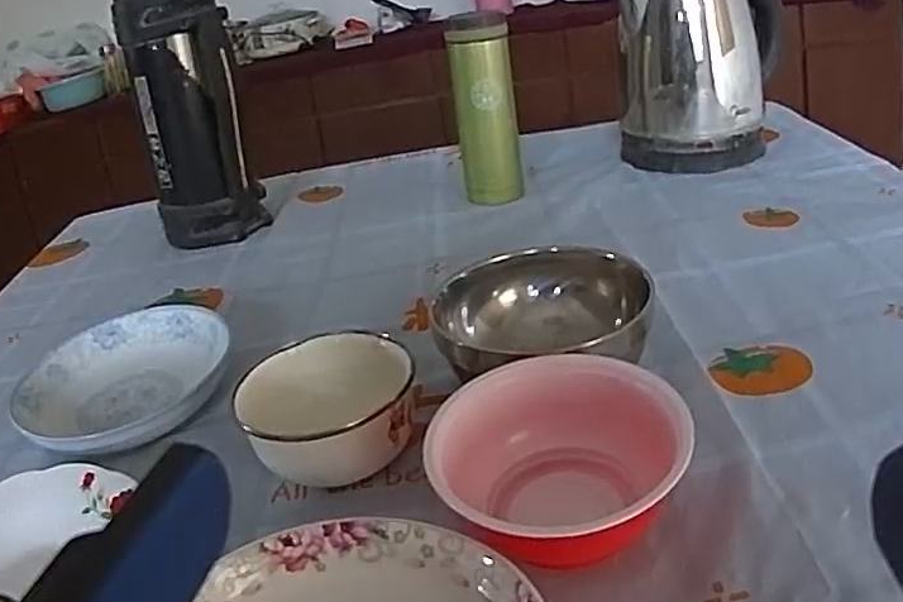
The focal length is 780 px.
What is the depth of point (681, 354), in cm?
47.4
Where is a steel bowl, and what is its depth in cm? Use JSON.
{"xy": [558, 299], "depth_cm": 47.4}
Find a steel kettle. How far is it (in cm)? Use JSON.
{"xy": [698, 1], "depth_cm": 75.0}
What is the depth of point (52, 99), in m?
2.36
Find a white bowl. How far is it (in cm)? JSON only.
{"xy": [129, 378], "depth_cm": 50.9}
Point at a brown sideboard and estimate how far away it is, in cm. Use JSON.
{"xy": [313, 110], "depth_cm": 242.0}
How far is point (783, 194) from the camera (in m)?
0.70
